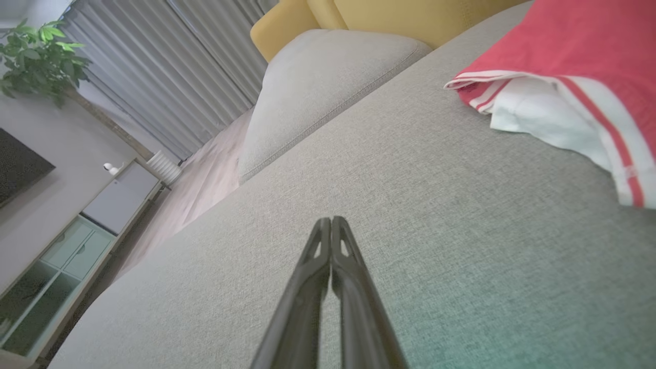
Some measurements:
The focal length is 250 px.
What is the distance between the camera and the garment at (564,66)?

13.6 centimetres.

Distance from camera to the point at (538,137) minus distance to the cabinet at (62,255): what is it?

-151.8 centimetres.

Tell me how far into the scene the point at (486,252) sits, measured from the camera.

13.4 centimetres.

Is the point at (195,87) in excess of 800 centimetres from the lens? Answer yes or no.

No.

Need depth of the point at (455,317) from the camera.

12.4 centimetres.

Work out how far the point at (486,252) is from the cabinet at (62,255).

249.2 centimetres.

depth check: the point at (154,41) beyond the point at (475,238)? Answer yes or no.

Yes.

